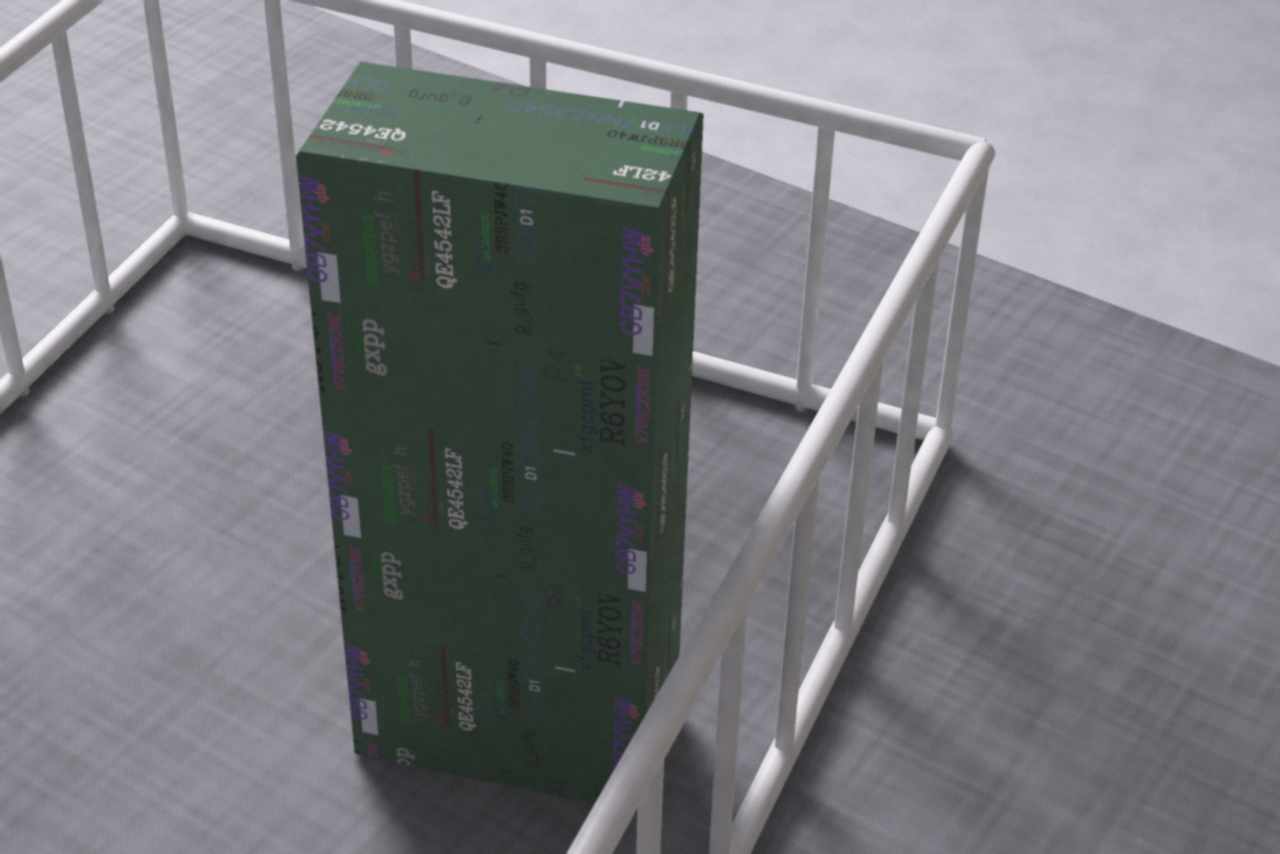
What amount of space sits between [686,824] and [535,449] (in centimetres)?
12.6

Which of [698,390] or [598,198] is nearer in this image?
[598,198]

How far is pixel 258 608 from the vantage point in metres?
0.615

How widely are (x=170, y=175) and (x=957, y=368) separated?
278 mm

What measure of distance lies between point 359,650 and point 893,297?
162 mm

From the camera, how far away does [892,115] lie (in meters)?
2.078

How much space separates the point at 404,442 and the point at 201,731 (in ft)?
0.428

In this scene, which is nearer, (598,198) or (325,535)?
(598,198)

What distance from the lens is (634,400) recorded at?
18.57 inches

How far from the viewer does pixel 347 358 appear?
1.590ft

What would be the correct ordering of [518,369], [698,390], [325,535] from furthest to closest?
[698,390] > [325,535] > [518,369]

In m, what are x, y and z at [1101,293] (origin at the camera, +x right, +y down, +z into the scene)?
(0.398, -0.115, 1.863)

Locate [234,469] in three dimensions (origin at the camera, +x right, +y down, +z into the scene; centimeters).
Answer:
(-12.4, 1.3, 66.1)

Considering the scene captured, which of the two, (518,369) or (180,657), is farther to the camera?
(180,657)

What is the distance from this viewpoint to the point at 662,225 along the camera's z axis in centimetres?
44.2

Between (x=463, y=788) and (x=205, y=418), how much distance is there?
6.87 inches

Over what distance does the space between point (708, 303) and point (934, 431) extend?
102mm

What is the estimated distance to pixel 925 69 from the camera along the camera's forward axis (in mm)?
2144

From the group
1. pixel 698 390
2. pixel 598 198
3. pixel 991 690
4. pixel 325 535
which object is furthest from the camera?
pixel 698 390

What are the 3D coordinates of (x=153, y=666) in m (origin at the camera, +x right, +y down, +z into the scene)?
(-0.135, 0.066, 0.597)

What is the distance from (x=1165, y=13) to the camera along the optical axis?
224.0cm

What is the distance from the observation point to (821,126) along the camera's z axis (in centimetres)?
61.9

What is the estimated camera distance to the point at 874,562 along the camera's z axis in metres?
0.622
